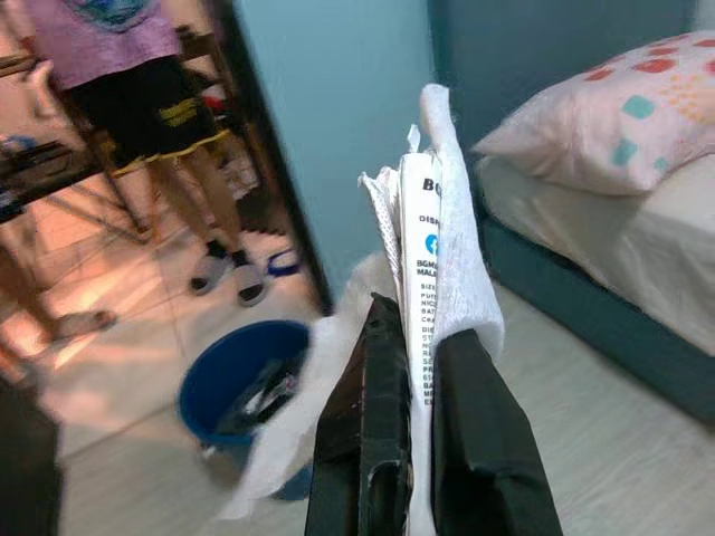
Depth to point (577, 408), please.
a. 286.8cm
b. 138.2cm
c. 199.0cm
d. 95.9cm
d. 95.9cm
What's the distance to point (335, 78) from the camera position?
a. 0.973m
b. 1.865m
a. 0.973m
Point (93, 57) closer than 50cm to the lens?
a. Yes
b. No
b. No
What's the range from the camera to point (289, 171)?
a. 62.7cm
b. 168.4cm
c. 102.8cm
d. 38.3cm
c. 102.8cm
